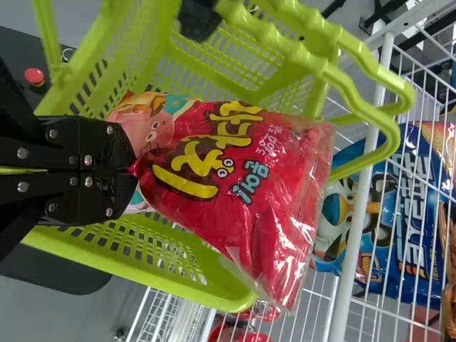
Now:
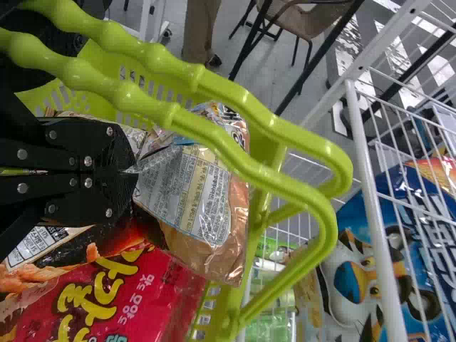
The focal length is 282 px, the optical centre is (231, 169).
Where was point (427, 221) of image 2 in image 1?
[411, 176]
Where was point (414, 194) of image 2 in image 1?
[410, 152]
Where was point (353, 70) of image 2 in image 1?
[398, 24]
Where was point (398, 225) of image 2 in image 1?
[384, 175]
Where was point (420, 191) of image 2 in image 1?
[416, 150]
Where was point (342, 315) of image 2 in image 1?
[320, 231]
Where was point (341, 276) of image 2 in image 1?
[328, 203]
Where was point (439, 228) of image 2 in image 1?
[418, 183]
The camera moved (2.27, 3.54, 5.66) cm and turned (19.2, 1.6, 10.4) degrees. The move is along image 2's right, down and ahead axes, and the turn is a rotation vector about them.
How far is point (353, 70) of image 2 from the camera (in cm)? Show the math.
Same point in image 1: (398, 24)
Lens distortion: small
Without the rotation = (398, 24) rotated by (-19.2, -1.6, -10.4) degrees = (352, 107)
Parallax in y = 107 - 70 = 37 px
Pixels from centre = 107 - 169 = -62 px
Depth = (focal length * move down - pixels from centre * move ahead) / parallax = (282 * 3.54 - (-62) * 5.66) / 37 = (998.28 - (-350.92)) / 37 = 1349.2 / 37 = 36.5 cm
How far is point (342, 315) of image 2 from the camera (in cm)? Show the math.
Same point in image 1: (320, 231)
Lens distortion: small
Without the rotation = (320, 231) rotated by (-19.2, -1.6, -10.4) degrees = (343, 321)
Parallax in y = 321 - 315 = 6 px, too small to triangulate
Estimated depth ≈ 38.2 cm
